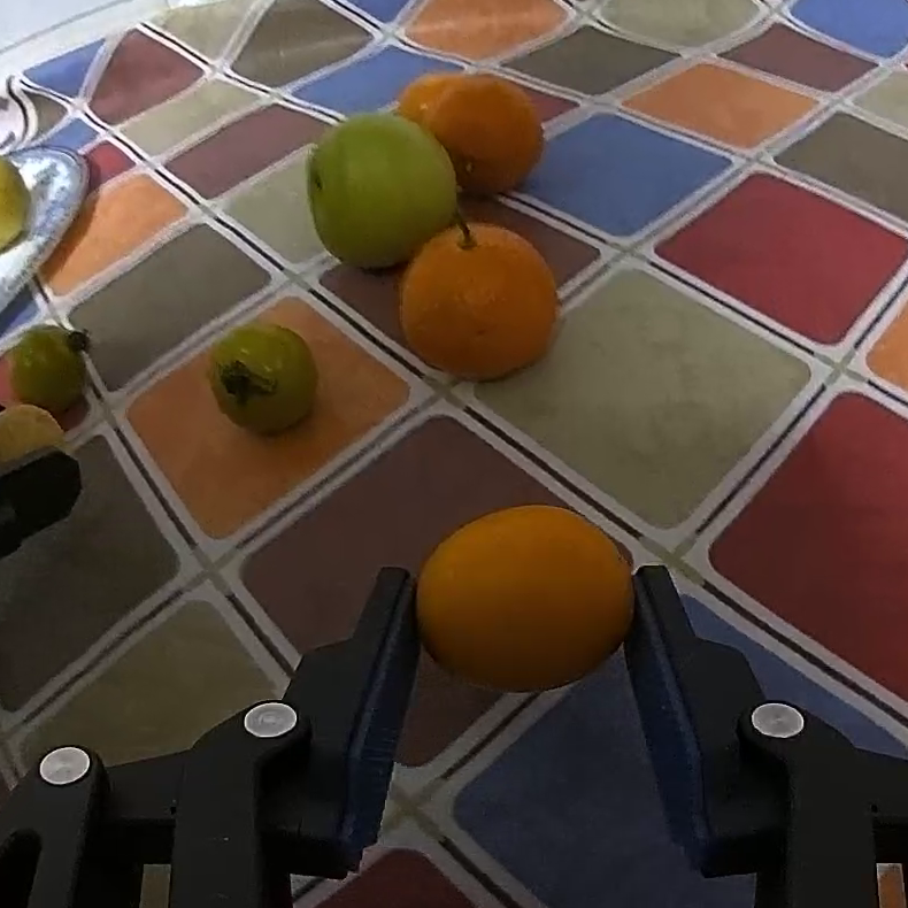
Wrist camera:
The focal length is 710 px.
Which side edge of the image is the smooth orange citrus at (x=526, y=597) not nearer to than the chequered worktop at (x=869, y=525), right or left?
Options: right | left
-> right
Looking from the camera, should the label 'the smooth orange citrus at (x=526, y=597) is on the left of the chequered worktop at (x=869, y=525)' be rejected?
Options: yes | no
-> no
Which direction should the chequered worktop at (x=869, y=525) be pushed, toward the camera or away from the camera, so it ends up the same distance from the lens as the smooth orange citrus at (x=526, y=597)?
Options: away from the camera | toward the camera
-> toward the camera
